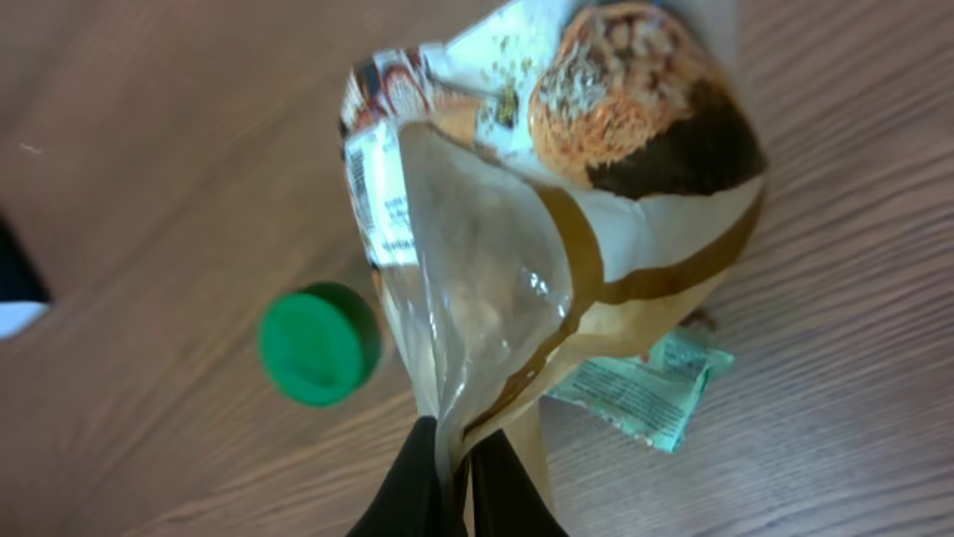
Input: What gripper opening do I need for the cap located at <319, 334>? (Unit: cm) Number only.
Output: 6.9
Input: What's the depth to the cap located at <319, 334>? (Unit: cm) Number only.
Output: 25.5
